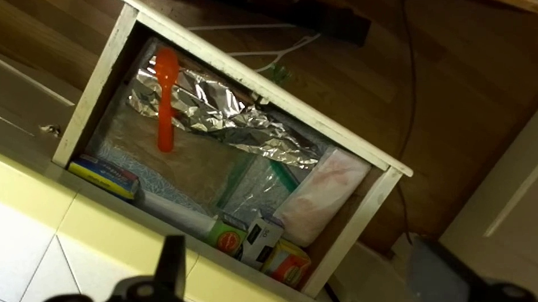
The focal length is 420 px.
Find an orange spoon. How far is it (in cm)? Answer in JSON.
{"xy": [165, 105], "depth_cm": 59.6}
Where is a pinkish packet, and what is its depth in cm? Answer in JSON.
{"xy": [323, 192], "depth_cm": 64.2}
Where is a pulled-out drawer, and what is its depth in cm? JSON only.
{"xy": [94, 85], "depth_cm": 53.5}
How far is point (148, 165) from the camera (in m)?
0.645
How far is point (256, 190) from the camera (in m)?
0.663
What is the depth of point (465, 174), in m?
1.391
